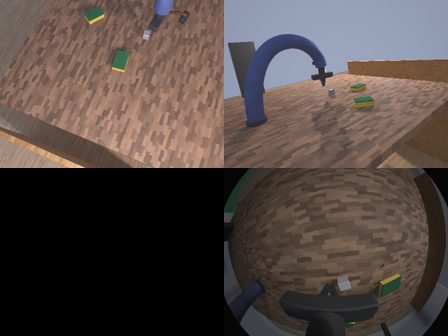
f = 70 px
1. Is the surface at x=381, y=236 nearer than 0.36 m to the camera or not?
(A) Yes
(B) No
(A) Yes
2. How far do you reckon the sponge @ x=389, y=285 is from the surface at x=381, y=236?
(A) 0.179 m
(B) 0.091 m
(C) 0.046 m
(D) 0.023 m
(A) 0.179 m
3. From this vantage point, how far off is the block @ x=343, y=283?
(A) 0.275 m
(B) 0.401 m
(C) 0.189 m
(C) 0.189 m
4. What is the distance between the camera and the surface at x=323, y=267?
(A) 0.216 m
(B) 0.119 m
(A) 0.216 m
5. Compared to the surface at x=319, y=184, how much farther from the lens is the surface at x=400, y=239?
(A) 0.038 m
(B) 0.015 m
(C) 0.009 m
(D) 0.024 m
(A) 0.038 m
